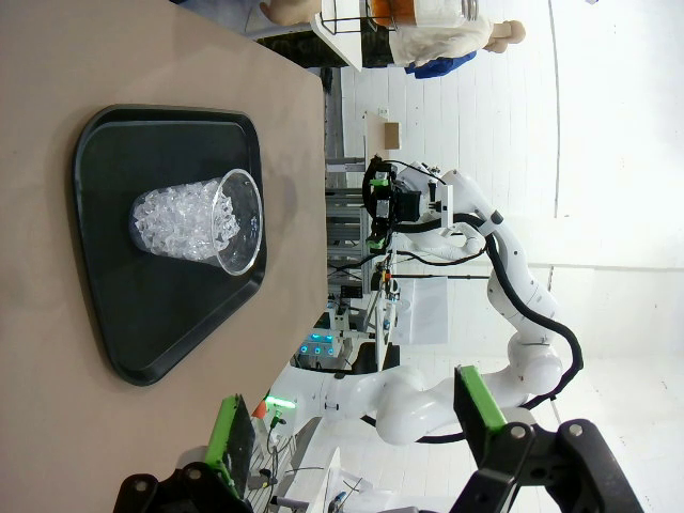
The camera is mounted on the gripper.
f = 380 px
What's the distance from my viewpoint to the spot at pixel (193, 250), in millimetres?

311 mm

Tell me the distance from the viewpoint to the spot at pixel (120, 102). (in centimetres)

28.2 cm

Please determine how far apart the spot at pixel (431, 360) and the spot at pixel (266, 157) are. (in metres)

3.826 m

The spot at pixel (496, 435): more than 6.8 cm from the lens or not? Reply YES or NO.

YES

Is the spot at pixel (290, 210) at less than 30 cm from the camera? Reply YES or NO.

NO

